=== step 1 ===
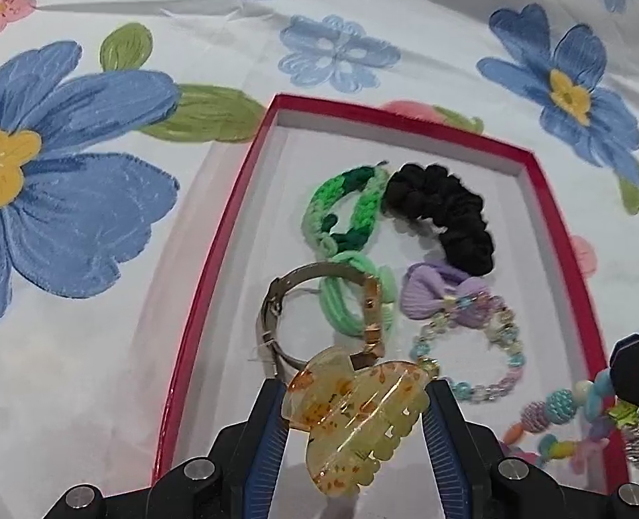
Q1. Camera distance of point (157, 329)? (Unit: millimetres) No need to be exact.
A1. about 182 millimetres

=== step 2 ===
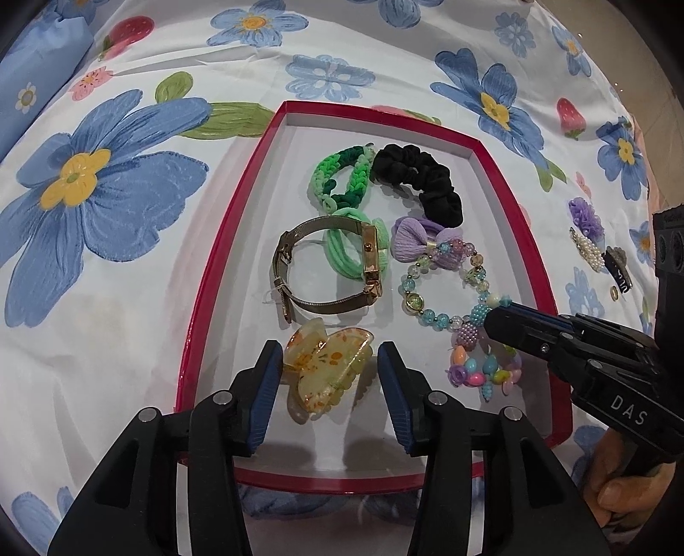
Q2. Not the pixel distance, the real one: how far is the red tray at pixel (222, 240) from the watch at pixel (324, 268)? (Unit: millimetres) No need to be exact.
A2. about 60 millimetres

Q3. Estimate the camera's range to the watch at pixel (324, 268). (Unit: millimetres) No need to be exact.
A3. about 153 millimetres

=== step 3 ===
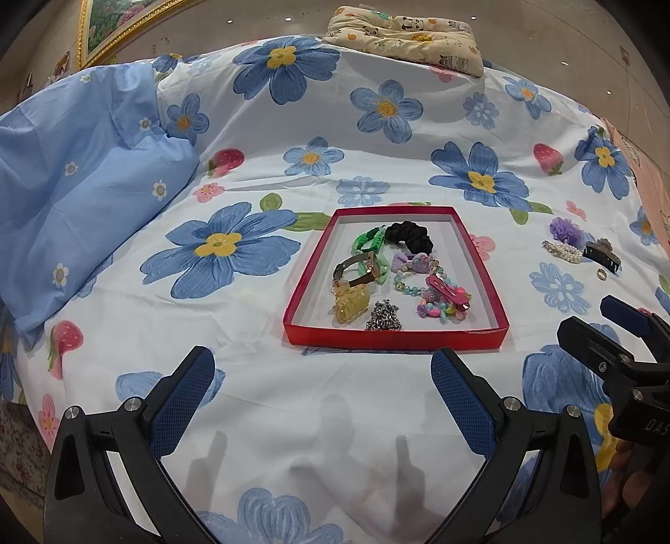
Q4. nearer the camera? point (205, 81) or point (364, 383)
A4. point (364, 383)

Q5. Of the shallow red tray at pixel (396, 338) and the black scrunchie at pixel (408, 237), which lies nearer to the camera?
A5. the shallow red tray

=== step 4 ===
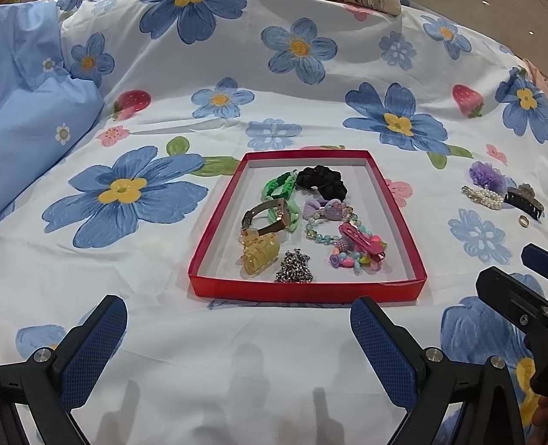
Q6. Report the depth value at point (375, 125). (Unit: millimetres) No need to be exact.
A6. about 553 millimetres

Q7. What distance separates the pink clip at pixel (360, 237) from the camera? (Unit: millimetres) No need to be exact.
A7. about 262 millimetres

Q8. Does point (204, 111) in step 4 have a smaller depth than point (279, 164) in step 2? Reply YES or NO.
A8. NO

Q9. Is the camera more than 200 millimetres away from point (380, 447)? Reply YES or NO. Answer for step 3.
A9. NO

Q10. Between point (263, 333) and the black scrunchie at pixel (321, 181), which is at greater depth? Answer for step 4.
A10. the black scrunchie at pixel (321, 181)

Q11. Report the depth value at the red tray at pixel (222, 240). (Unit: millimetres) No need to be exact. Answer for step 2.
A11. about 129 millimetres

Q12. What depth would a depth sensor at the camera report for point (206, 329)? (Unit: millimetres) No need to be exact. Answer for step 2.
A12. about 111 millimetres

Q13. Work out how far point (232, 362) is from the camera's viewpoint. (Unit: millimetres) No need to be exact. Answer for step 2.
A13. about 119 millimetres

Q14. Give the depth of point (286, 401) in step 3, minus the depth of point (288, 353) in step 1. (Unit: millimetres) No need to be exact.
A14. -39 millimetres

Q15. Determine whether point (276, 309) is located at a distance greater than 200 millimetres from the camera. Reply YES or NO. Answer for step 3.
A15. YES

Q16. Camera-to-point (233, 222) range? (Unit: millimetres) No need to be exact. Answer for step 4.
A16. about 325 millimetres

